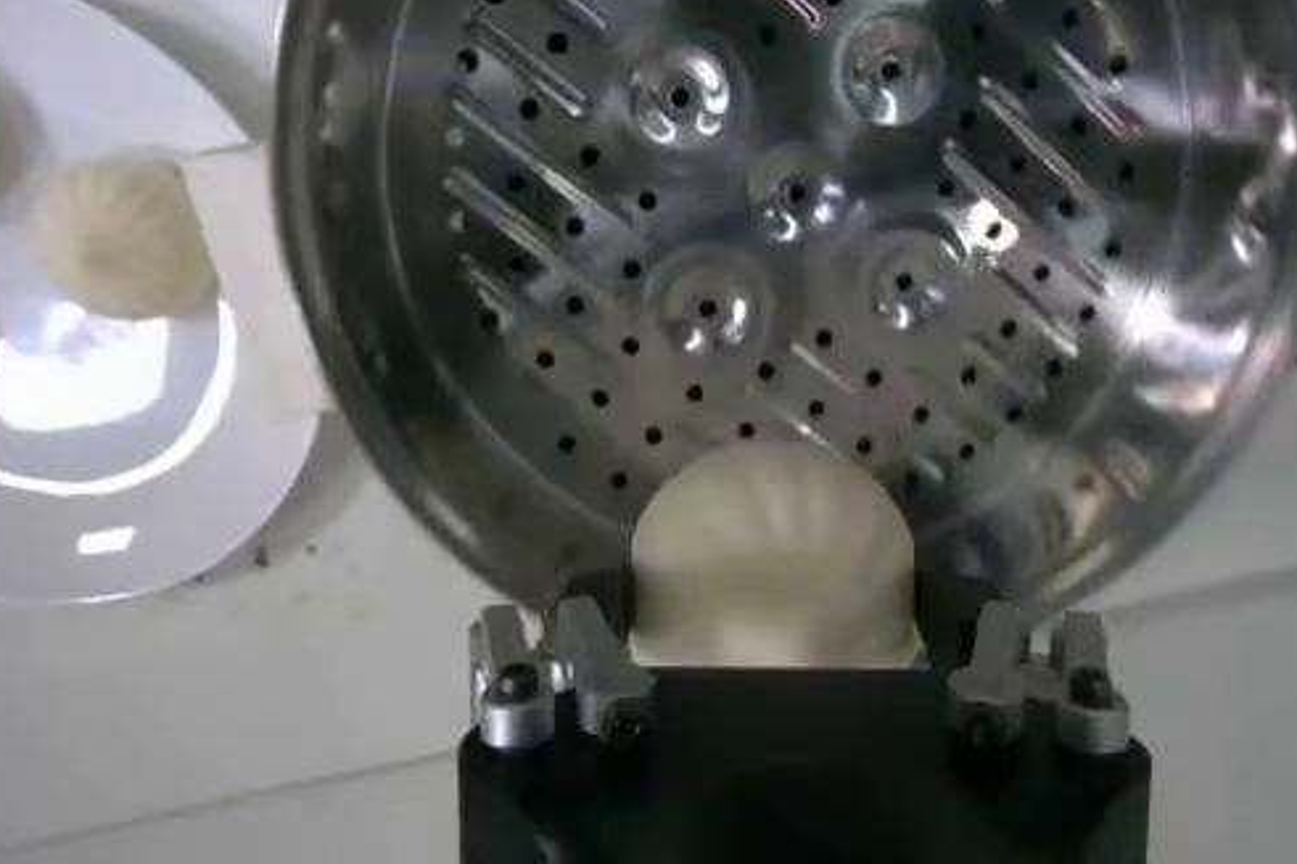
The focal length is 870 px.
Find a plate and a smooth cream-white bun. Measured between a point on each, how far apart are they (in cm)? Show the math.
Plate: at (109, 463), depth ≈ 46.3 cm
Smooth cream-white bun: at (117, 231), depth ≈ 42.6 cm
Gap across the image ≈ 12.3 cm
Depth gap = 46.3 - 42.6 = 3.7 cm
Straight-line distance = √(gap across the image² + depth gap²) = √(12.3² + 3.7²) = 12.8 cm
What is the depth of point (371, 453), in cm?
24.7
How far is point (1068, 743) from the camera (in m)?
0.147
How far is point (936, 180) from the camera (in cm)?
29.4
